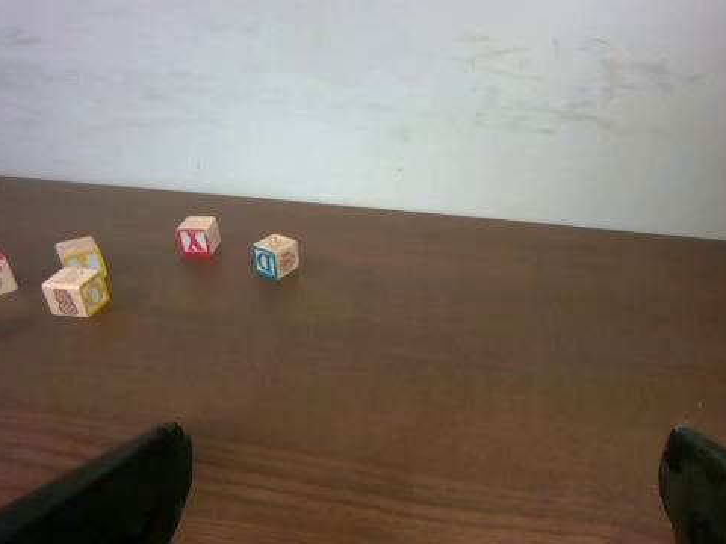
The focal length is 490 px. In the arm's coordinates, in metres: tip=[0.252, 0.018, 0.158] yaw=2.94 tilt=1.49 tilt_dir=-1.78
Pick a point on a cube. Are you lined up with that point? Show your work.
Cube: pixel (274, 250)
Spot straight below the gripper: below the picture
Offset right in the picture ~ -0.134 m
Offset up in the picture ~ 0.341 m
Picture right, in the arm's axes = (cos(yaw), sin(yaw)) = (cos(2.94), sin(2.94)) = (-0.980, 0.200)
Picture up, in the arm's axes = (-sin(yaw), cos(yaw)) = (-0.200, -0.980)
Move = offset right * picture right + offset up * picture up = -0.134 * (-0.980, 0.200) + 0.341 * (-0.200, -0.980) = (0.063, -0.361) m
Target = tip + move = (0.252, 0.018) + (0.063, -0.361) = (0.315, -0.343) m
Length of the move = sqrt(0.063**2 + (-0.361)**2) = 0.366 m
Lined up (within 0.02 m)? 0.366 >= 0.02, so no
